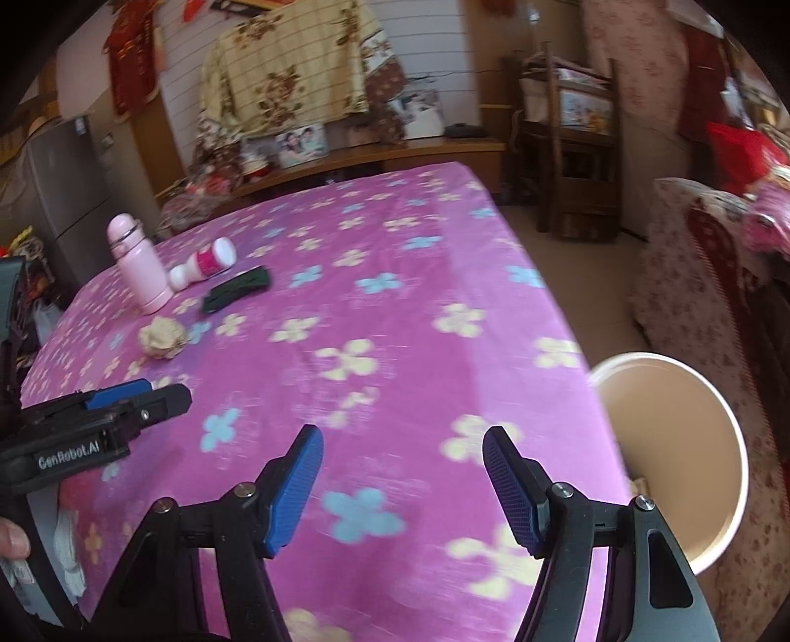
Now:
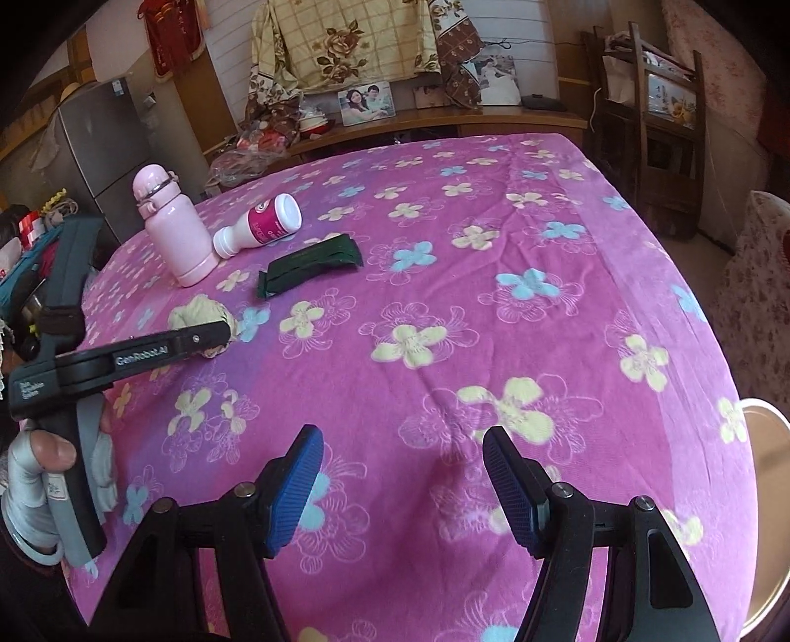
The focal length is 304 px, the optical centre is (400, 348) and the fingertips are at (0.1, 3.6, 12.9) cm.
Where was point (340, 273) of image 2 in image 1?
[257, 293]
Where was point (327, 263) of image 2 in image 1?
[247, 286]
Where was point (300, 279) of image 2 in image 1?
[231, 300]
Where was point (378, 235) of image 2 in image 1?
[287, 264]
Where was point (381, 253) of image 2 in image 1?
[286, 276]
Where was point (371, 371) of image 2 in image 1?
[268, 347]
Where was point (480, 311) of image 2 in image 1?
[340, 304]
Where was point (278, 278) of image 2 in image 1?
[215, 299]
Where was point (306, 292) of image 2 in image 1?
[234, 308]
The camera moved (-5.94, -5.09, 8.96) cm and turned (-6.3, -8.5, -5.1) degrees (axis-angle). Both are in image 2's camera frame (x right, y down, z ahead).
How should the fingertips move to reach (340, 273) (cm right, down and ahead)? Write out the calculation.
In image 1: (257, 293)
Lens distortion: too large to triangulate
Estimated depth: about 24.4 cm
Right of the camera: about -4.9 cm
Down from the camera: about -6.2 cm
Offset = (right, down, depth) - fingertips = (-4.9, -6.2, 24.4) - (0.1, 3.6, 12.9) = (-5.0, -9.8, 11.5) cm
Between the fingers? no
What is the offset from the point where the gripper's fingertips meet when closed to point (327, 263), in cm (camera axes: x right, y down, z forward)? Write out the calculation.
In image 1: (247, 286)
Lens distortion: too large to triangulate
Estimated depth: about 23.4 cm
Right of the camera: about -5.9 cm
Down from the camera: about -6.9 cm
Offset = (right, down, depth) - fingertips = (-5.9, -6.9, 23.4) - (0.1, 3.6, 12.9) = (-6.0, -10.5, 10.5) cm
Between the fingers? no
